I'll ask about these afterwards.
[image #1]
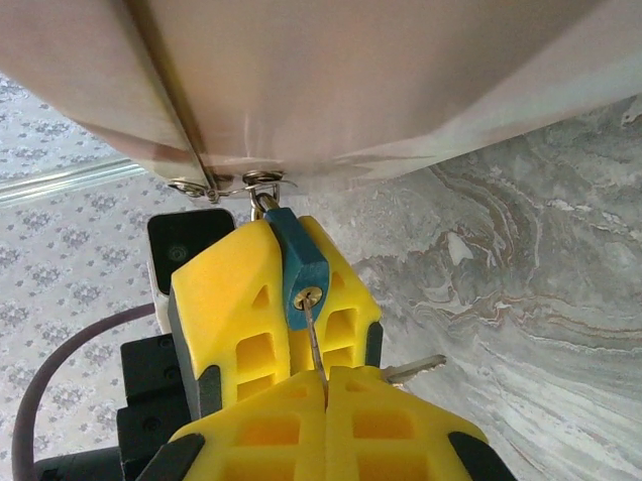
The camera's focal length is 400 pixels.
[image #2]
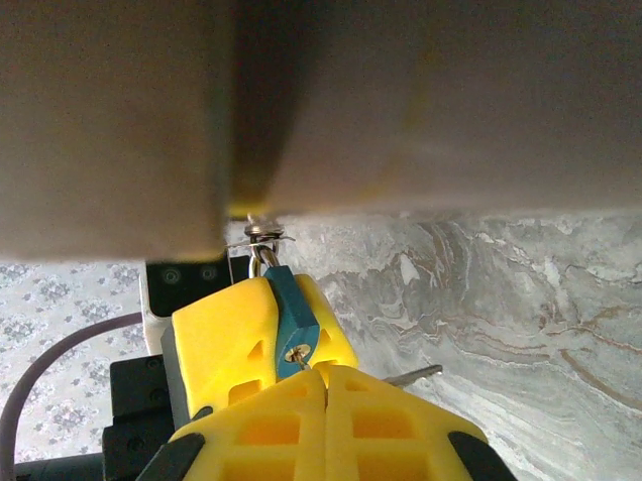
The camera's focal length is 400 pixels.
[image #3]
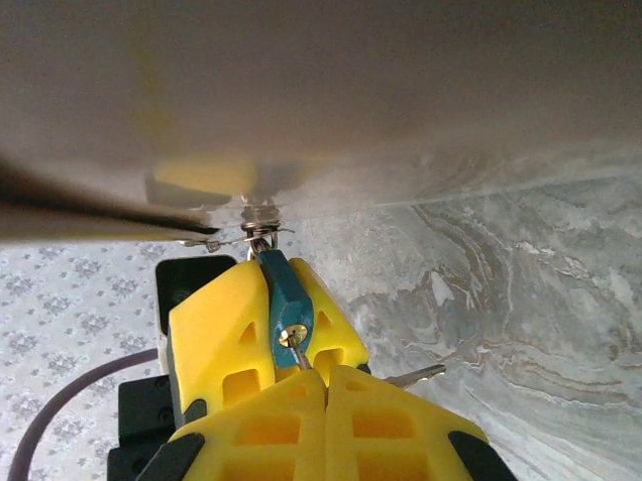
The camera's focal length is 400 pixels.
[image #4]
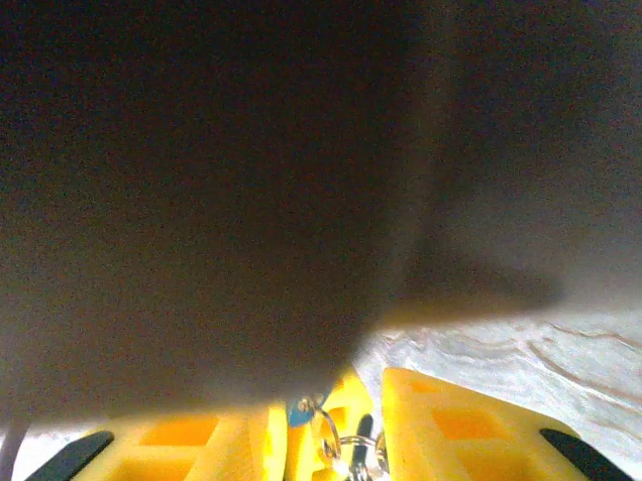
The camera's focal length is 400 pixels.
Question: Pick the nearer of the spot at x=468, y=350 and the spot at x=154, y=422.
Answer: The spot at x=154, y=422.

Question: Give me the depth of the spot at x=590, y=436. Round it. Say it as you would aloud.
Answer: Thirteen centimetres.

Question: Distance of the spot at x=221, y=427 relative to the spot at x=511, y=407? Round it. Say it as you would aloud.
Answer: Five centimetres.

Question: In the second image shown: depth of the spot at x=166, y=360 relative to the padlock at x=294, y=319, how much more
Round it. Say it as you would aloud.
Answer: Four centimetres.

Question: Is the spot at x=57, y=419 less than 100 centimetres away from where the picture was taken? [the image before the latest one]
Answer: Yes.

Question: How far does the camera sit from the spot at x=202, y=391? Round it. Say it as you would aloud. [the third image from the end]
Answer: Eleven centimetres.

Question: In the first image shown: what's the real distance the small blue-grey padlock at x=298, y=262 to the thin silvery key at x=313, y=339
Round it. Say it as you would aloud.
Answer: Two centimetres.

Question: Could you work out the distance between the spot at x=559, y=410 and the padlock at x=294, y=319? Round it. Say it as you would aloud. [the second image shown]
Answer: Ten centimetres.

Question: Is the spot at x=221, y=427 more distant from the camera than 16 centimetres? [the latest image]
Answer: No.

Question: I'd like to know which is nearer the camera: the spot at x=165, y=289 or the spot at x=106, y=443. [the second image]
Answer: The spot at x=106, y=443.

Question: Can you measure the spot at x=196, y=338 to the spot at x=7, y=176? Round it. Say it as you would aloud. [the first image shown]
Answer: Eighty-four centimetres.

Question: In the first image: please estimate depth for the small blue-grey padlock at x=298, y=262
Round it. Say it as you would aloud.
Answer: Ten centimetres.

